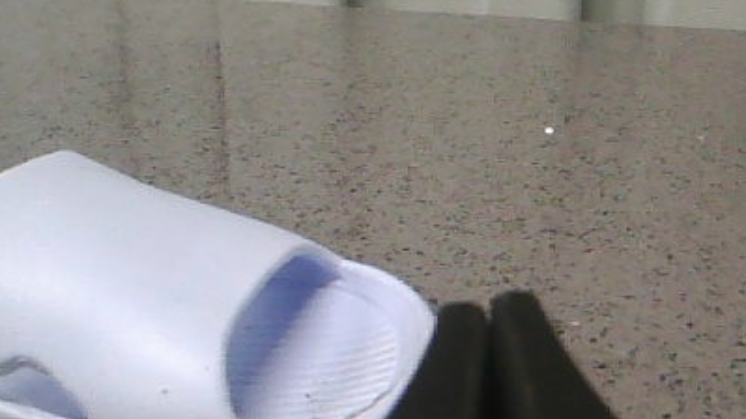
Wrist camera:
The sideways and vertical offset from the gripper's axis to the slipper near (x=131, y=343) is 0.081 meters left and 0.050 meters down.
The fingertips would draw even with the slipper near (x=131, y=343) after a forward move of 0.080 meters.
